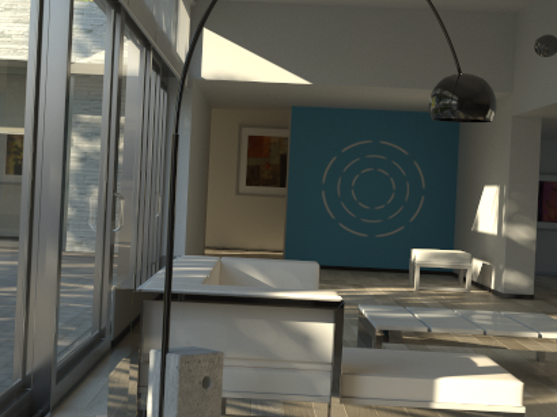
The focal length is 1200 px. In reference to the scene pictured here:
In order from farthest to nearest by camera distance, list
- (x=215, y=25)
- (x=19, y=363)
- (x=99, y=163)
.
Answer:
(x=215, y=25) → (x=99, y=163) → (x=19, y=363)

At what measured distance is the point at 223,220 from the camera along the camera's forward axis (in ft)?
66.4

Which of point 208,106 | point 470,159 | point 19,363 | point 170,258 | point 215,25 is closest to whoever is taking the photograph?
point 170,258

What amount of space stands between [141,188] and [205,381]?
5.06 meters

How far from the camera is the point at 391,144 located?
16406mm

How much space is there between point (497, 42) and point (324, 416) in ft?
29.9

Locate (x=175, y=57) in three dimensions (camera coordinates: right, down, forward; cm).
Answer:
(-95, -140, 1113)

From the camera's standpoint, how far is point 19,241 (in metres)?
5.08

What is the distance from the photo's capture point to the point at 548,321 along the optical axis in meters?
7.56

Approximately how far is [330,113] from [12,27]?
11807 millimetres

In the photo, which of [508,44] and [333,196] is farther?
[333,196]

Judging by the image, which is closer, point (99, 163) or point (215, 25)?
point (99, 163)

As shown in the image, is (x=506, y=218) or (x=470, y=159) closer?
(x=506, y=218)

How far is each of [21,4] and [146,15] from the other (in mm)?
3455

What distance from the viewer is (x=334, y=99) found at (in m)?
15.0

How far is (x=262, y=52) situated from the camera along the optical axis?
12937 mm

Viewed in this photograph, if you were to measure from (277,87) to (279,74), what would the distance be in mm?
643

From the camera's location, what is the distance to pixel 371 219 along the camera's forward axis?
16.4 metres

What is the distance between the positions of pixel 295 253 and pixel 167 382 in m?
12.4

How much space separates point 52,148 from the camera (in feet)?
17.3

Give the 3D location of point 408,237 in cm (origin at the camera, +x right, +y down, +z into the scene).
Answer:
(175, 38, 1643)

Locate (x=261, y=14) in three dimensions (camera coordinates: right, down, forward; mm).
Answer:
(-185, -2092, 12933)

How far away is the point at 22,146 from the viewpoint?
16.5 ft
